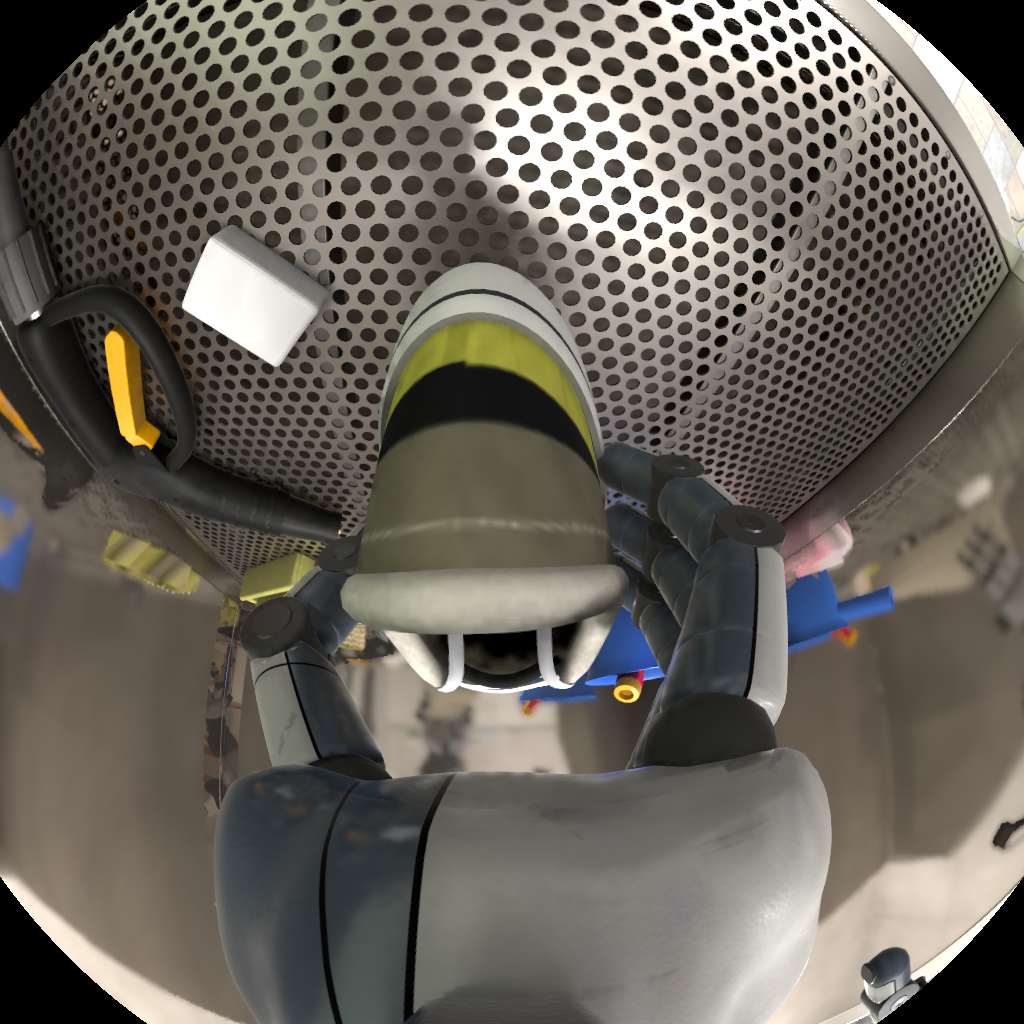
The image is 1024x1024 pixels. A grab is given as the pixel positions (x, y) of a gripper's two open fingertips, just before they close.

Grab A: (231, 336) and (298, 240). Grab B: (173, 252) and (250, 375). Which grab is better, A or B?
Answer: A

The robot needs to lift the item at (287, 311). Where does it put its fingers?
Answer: [[190, 265], [326, 330]]

